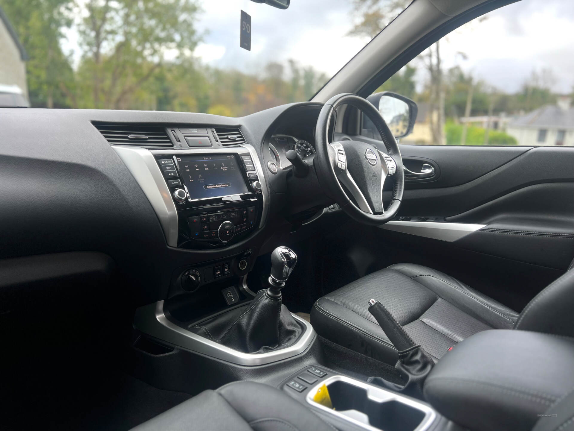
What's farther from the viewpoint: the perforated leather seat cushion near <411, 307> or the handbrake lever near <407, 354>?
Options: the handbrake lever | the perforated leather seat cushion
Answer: the perforated leather seat cushion
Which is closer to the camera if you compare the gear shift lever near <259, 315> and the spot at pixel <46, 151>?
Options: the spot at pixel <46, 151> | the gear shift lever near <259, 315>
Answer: the spot at pixel <46, 151>
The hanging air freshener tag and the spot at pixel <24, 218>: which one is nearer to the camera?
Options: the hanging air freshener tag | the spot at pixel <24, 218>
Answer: the spot at pixel <24, 218>
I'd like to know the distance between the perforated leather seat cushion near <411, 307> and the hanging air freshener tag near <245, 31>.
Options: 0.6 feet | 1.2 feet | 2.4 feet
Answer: 2.4 feet
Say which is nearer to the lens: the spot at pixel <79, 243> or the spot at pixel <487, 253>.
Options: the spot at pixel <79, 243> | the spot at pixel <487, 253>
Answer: the spot at pixel <79, 243>
